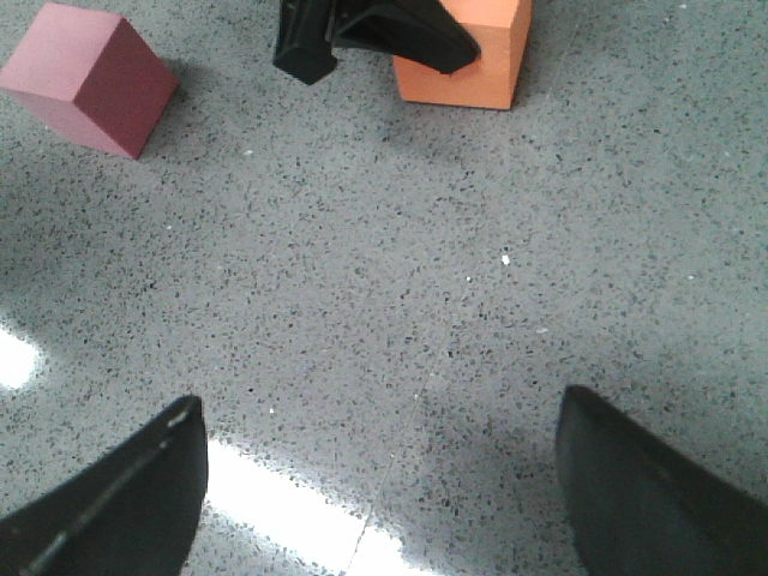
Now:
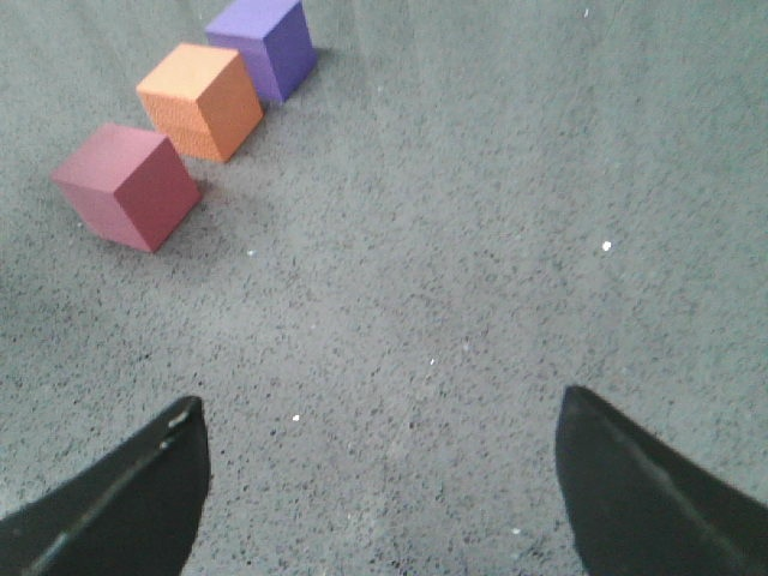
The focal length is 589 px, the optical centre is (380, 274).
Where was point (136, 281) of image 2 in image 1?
[123, 196]
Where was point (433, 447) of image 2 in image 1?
[476, 376]
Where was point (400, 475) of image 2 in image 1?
[442, 409]
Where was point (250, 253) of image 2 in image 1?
[246, 154]
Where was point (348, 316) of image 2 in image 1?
[368, 227]
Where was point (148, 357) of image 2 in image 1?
[153, 286]
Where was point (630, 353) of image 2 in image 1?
[698, 256]
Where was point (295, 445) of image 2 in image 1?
[327, 380]
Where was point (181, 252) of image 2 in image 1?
[167, 157]
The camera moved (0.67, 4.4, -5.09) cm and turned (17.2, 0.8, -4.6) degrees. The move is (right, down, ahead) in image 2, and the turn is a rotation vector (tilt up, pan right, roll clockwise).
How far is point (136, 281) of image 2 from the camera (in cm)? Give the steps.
Same point in image 1: (123, 196)
Lens distortion: small
Without the rotation = (123, 196) rotated by (-17.2, -0.8, 4.6) degrees = (113, 353)
Shift in y = 353 − 281 = 72 px
Pixels from centre = 353 − 274 = 79 px
Depth = (focal length × move down − pixels from centre × move ahead) / shift = (589 × 4.4 − 79 × (-5.09)) / 72 = (2591.6 − (-402.11)) / 72 = 2993.71 / 72 = 41.6 cm
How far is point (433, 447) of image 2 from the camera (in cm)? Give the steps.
Same point in image 1: (476, 376)
Lens distortion: small
Without the rotation = (476, 376) rotated by (-17.2, -0.8, 4.6) degrees = (460, 582)
Shift in y = 582 − 447 = 135 px
Pixels from centre = 582 − 274 = 308 px
Depth = (focal length × move down − pixels from centre × move ahead) / shift = (589 × 4.4 − 308 × (-5.09)) / 135 = (2591.6 − (-1567.72)) / 135 = 4159.32 / 135 = 30.8 cm
